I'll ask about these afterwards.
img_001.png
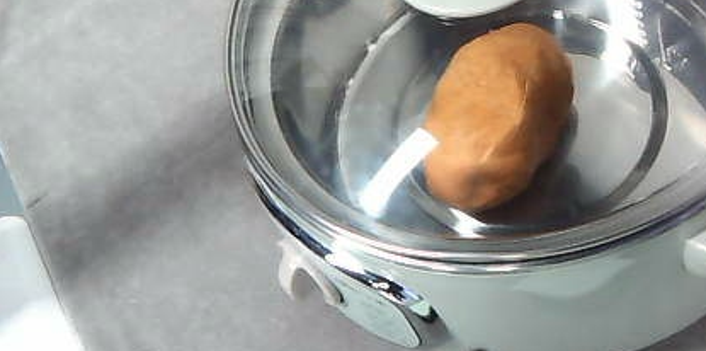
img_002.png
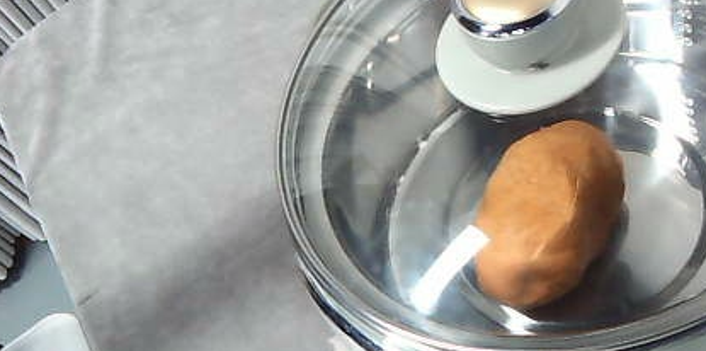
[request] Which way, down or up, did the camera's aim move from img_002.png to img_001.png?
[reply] down
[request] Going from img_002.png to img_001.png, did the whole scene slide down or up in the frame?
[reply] up
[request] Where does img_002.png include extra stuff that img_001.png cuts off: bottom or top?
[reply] top
